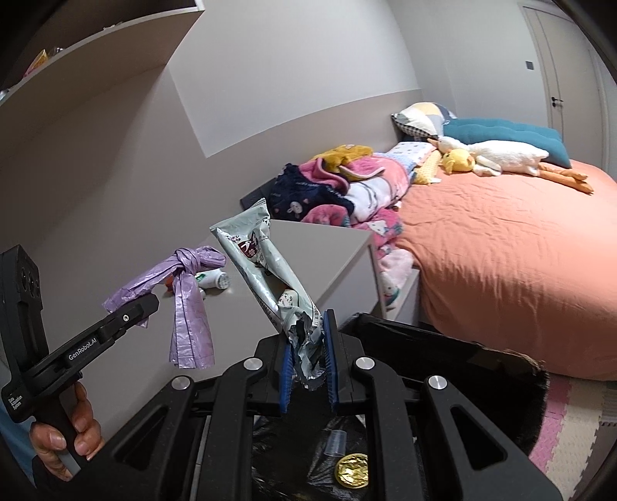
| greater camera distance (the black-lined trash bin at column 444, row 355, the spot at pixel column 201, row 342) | black-lined trash bin at column 444, row 355 |
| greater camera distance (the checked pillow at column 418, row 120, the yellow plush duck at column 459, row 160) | checked pillow |
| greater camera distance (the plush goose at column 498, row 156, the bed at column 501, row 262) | plush goose |
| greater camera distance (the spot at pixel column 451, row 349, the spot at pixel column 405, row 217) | spot at pixel column 405, row 217 |
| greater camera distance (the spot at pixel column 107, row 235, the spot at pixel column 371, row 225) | spot at pixel column 371, row 225 |
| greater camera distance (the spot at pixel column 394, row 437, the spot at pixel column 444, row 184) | spot at pixel column 444, row 184 |
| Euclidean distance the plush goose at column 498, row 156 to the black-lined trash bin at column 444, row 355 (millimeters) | 1333 |
